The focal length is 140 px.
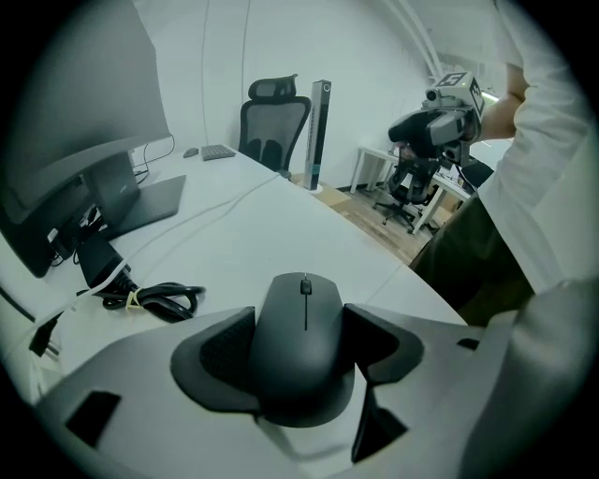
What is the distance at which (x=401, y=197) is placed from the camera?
1425 mm

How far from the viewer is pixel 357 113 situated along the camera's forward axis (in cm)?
134.0

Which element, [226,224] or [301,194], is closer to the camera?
[226,224]

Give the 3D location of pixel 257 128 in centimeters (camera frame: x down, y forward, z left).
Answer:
(-70.8, 75.6, 27.0)

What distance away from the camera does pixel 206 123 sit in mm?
759

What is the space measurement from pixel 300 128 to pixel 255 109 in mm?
377

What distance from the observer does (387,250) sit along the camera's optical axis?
7.13 inches

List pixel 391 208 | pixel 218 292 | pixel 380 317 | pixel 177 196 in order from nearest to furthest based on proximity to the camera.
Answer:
pixel 380 317, pixel 218 292, pixel 177 196, pixel 391 208

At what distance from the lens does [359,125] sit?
147.5cm

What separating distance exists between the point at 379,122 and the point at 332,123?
37.38 inches

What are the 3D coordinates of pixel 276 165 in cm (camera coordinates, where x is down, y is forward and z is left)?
(-43.7, 78.1, 13.9)

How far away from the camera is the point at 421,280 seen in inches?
5.72

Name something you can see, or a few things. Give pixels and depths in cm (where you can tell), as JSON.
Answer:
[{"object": "coiled black cable", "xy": [159, 300]}, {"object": "computer mouse", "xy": [304, 342], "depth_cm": 6.9}, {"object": "white desk", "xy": [243, 235], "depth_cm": 17.0}, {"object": "monitor", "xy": [65, 159]}]

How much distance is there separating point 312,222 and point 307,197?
84 millimetres

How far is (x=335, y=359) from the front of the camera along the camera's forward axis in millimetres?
63

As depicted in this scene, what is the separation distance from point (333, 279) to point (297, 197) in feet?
0.58

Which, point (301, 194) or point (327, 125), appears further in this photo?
point (327, 125)

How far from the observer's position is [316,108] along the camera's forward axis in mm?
752
